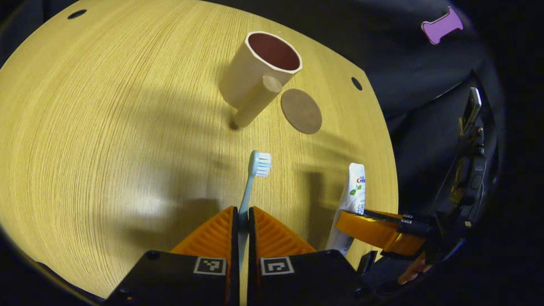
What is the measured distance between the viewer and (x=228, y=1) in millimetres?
263

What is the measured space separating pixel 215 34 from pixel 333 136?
30.2cm

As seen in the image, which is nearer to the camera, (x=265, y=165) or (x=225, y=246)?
(x=225, y=246)

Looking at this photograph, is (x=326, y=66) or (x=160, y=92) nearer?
(x=160, y=92)

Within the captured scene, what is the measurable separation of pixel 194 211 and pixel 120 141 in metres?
0.122

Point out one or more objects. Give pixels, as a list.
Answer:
- cup [260,72]
- toothbrush [255,173]

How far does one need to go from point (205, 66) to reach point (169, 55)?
0.190 feet

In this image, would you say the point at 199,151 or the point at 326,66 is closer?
the point at 199,151

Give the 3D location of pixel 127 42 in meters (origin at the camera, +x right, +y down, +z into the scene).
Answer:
(-0.211, -0.186, 0.153)

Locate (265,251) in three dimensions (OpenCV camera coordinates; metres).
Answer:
(-0.001, 0.061, 0.085)

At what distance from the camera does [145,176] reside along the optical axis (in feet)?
0.509

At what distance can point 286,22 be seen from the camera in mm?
350

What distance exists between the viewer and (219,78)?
22.9 cm

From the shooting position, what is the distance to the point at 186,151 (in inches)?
7.33

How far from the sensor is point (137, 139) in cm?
15.8

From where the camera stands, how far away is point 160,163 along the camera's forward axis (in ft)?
0.550

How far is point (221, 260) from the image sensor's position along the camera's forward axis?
0.220ft

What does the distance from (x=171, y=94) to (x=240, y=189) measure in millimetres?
160
